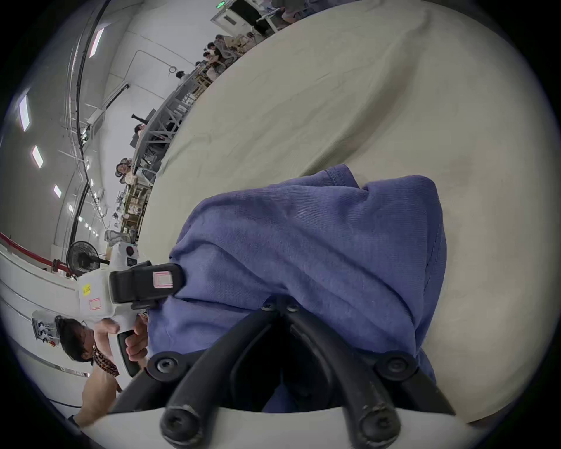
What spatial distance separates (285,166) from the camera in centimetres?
15.3

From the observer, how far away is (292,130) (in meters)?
0.162

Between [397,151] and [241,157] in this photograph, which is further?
[241,157]

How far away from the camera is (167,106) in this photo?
1002 millimetres

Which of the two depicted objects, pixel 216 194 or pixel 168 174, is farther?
pixel 168 174

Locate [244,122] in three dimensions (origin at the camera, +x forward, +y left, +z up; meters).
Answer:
(0.243, 0.060, 0.173)

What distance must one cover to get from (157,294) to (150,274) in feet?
0.082

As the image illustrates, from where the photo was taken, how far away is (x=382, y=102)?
4.06 inches

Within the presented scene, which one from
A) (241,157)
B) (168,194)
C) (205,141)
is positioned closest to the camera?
(241,157)

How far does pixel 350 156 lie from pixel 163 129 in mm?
1788

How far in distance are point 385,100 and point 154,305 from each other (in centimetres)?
34.6

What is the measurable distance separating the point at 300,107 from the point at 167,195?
1.616 feet

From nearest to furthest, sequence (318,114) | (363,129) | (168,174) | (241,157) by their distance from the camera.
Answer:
(363,129), (318,114), (241,157), (168,174)

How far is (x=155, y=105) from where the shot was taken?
5206mm

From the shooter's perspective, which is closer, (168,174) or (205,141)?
(205,141)

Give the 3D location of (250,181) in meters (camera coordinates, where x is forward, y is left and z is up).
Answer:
(0.182, 0.033, 0.049)

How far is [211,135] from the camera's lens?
33.6cm

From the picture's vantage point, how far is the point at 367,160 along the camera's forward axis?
4.15 inches

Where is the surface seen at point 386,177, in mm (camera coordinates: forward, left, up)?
(95, -72, 32)

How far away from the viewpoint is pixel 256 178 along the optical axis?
0.579 ft

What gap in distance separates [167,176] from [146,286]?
56.0cm

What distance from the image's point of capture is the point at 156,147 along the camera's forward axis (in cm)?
192.8

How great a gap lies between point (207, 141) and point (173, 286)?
323 mm
